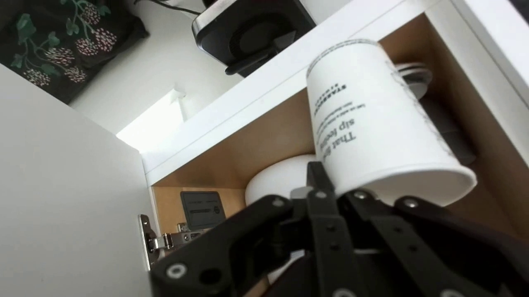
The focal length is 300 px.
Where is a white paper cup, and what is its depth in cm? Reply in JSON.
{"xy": [384, 154], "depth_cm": 13.1}
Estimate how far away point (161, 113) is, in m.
0.91
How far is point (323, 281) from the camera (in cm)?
7.3
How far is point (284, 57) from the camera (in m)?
0.31
